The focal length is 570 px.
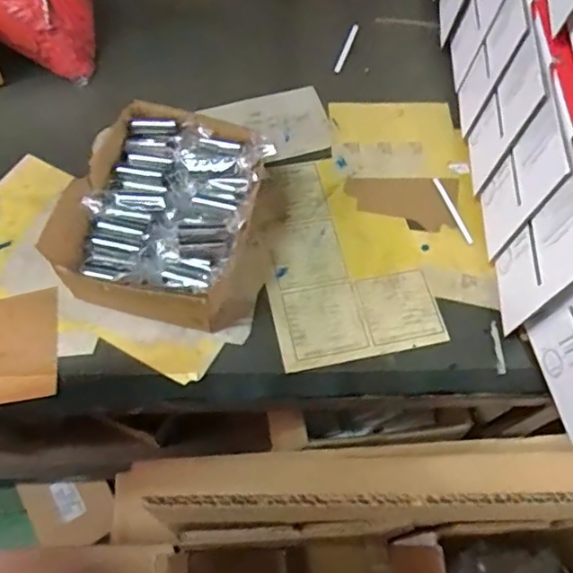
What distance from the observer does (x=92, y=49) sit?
2.384 ft

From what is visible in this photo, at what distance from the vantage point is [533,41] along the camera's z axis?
0.55m

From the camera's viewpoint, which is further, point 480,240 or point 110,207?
point 480,240

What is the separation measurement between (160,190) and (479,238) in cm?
36.4

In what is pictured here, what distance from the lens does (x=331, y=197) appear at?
0.67 meters

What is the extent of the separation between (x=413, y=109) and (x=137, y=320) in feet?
1.45

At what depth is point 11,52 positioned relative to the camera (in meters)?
0.71

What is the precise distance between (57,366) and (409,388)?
14.02 inches

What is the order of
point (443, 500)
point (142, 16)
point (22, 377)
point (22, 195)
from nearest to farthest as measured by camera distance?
point (443, 500) < point (22, 377) < point (22, 195) < point (142, 16)

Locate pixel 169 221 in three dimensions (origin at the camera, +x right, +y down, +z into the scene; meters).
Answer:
(-0.120, -0.067, 0.579)

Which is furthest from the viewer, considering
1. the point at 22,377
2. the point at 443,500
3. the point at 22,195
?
the point at 22,195

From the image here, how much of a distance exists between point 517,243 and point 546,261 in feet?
0.22

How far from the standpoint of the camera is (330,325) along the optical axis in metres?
0.60

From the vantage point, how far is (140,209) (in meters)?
0.59

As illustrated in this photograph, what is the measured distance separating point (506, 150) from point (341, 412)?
0.45m

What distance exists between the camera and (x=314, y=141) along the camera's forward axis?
709 millimetres

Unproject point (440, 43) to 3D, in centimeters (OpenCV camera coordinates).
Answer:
(20.7, -32.7, 76.3)

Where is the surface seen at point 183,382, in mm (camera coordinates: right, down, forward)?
(-103, 95, 565)

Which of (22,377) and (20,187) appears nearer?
(22,377)

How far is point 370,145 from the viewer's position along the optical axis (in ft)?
2.33

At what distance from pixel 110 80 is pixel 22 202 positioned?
20.9 cm

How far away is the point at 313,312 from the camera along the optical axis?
60.8 centimetres

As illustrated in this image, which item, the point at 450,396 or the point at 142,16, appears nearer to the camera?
the point at 450,396
